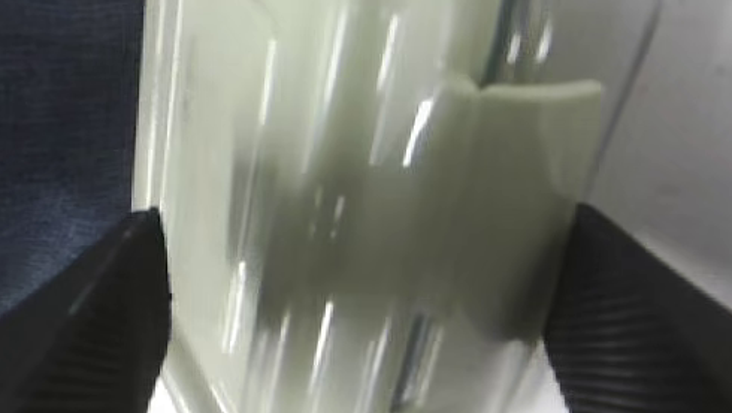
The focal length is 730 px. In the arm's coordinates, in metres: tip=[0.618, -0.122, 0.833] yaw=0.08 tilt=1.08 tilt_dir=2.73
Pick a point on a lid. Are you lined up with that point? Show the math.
Lid: pixel (330, 142)
Going straight down, the gripper lands at: (354, 252)
Offset right in the image ≈ 0.012 m, after correcting for the viewing angle (in raw pixels, the point is left of the landing spot)
Offset up in the image ≈ 0.019 m
Image right, in the arm's axes = (cos(yaw), sin(yaw)) = (cos(0.08), sin(0.08)) = (0.997, 0.080)
Image up, in the arm's axes = (-sin(yaw), cos(yaw)) = (-0.080, 0.997)
Move = offset right × image right + offset up × image up = 0.012 × (0.997, 0.080) + 0.019 × (-0.080, 0.997) = (0.010, 0.020) m
New position = tip + move = (0.618, -0.122) + (0.010, 0.020) = (0.628, -0.102) m
Distance to move = √(0.010² + 0.020²) = 0.022 m
Lined up (within 0.02 m)? 0.022 ≥ 0.02, so no
